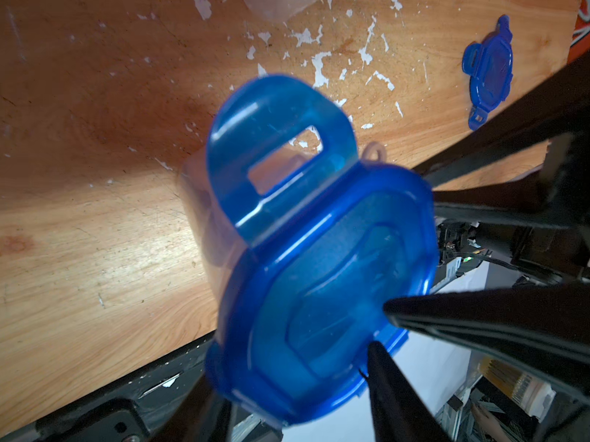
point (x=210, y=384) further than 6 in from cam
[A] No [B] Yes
[A]
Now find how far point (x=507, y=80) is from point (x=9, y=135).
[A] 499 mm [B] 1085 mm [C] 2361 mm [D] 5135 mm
[A]
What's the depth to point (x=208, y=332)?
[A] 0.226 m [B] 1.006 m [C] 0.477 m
[A]
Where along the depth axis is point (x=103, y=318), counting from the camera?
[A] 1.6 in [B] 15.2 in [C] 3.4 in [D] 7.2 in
[D]
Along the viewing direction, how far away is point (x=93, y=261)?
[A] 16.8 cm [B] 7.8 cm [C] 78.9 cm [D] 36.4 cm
[A]
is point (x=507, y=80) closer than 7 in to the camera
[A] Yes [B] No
[B]
